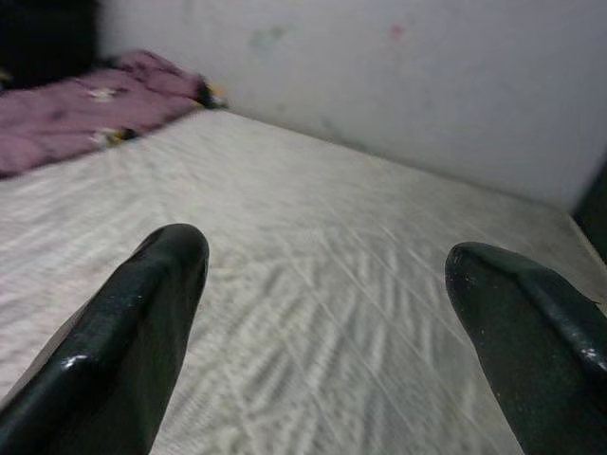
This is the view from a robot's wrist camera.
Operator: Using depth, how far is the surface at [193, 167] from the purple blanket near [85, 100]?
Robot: about 47.3 cm
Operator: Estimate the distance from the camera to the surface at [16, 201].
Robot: about 72.9 cm
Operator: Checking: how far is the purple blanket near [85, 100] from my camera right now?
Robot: about 116.5 cm
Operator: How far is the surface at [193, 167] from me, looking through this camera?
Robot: about 98.9 cm
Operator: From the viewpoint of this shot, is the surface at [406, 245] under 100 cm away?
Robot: yes
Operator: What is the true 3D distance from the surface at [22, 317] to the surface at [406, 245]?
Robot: about 69.9 cm
